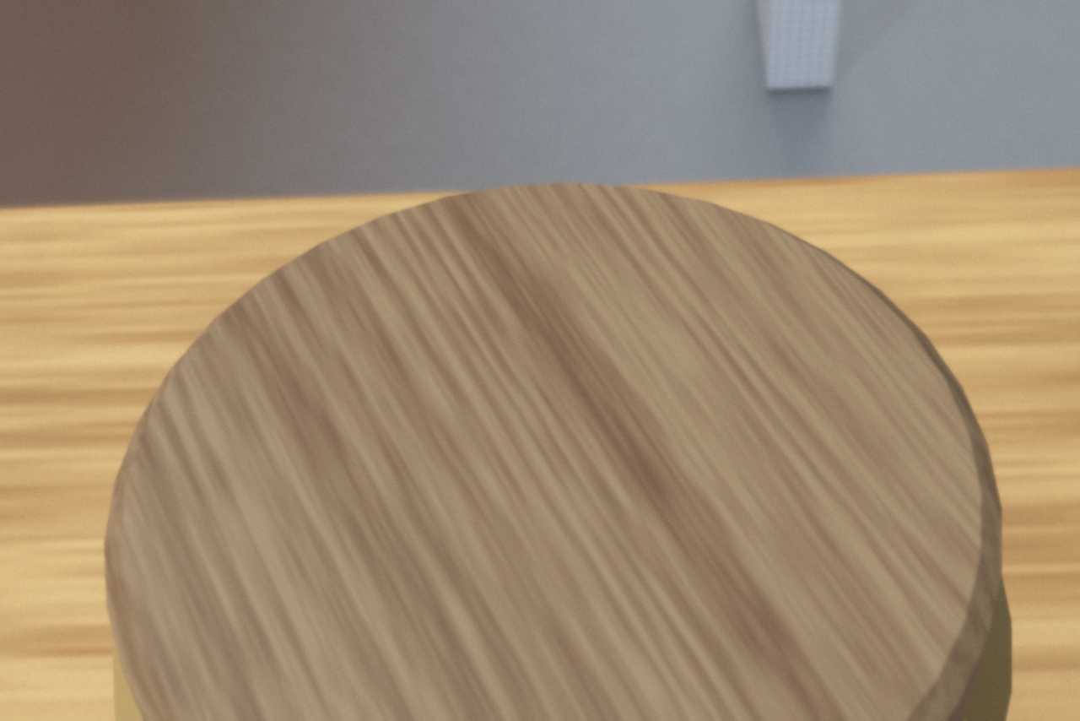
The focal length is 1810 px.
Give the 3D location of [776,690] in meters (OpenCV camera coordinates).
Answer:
(0.019, 0.026, 0.144)

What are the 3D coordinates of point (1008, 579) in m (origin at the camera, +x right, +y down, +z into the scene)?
(0.085, 0.040, 0.327)

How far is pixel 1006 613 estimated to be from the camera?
0.557 feet

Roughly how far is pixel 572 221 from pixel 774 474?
0.036m

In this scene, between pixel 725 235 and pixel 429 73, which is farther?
pixel 429 73

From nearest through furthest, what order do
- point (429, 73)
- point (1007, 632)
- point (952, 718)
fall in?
point (952, 718) → point (1007, 632) → point (429, 73)

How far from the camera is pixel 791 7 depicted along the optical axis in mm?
1748

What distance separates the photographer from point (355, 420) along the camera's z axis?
0.537 feet

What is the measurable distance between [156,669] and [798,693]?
0.052 m

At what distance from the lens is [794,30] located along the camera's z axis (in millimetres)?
1770

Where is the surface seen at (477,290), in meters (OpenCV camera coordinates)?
(-0.006, -0.007, 0.173)

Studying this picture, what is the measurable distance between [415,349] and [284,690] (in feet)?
0.121

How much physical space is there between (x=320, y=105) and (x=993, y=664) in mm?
1731

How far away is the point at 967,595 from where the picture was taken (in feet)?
0.487

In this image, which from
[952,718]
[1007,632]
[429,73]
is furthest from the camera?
[429,73]

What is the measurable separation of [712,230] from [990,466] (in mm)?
36

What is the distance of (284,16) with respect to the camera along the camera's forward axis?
1.948 meters

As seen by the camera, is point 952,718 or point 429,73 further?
point 429,73

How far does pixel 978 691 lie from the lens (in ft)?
0.531

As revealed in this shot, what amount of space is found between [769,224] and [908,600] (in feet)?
0.146

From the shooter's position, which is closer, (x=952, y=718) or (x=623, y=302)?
(x=952, y=718)

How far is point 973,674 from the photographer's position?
0.485ft

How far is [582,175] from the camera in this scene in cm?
176.4
